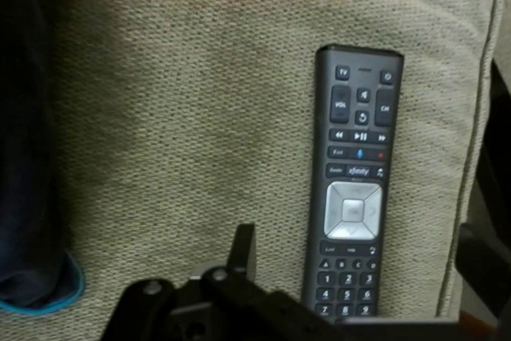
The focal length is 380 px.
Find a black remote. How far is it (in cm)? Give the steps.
Location: (359, 71)
Opposite edges: (312, 180), (387, 188)
Apparent span = √((387 - 312)² + (188 - 180)²) = 75 px
Real span ≈ 4.4 cm
Depth = focal length · real span / apparent span = 380 · 4.4 / 75 = 22.3 cm
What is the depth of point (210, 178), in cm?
22.7
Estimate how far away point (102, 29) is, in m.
0.207
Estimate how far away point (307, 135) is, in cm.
23.4
